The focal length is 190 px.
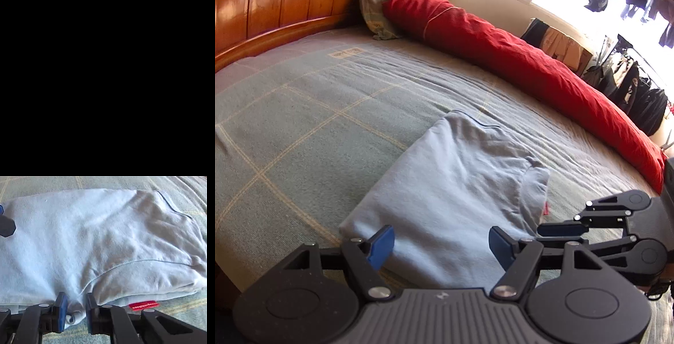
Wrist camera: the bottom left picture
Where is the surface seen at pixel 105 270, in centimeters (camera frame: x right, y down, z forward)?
(0.2, 1.1, 19.6)

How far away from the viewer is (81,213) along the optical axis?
24.5 centimetres

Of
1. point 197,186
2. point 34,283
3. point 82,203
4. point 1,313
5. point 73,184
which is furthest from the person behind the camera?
point 197,186

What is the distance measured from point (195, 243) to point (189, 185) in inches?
9.42

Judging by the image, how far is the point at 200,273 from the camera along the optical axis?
199 mm

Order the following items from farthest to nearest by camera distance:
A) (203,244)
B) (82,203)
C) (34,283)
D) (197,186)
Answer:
(197,186) → (82,203) → (203,244) → (34,283)

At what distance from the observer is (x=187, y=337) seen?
0.218 ft

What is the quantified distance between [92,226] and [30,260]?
0.089m

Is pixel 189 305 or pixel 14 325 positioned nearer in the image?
pixel 14 325

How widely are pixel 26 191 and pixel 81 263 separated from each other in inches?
8.03

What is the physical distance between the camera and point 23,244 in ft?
0.637

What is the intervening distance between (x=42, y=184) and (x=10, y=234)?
0.657 ft

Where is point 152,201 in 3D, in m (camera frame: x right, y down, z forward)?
(0.078, -0.089, 0.277)

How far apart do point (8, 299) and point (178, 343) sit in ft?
0.471

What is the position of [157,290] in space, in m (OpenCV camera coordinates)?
(0.054, 0.030, 0.183)

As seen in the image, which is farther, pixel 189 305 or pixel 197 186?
pixel 197 186

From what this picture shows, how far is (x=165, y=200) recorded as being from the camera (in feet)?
0.944

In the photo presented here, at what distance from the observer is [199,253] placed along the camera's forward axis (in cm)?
21.7

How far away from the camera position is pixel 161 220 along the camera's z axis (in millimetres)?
258

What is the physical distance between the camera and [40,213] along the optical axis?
0.230 meters

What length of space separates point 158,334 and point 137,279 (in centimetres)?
12.0

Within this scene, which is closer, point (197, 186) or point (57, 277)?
point (57, 277)

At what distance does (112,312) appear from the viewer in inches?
3.70
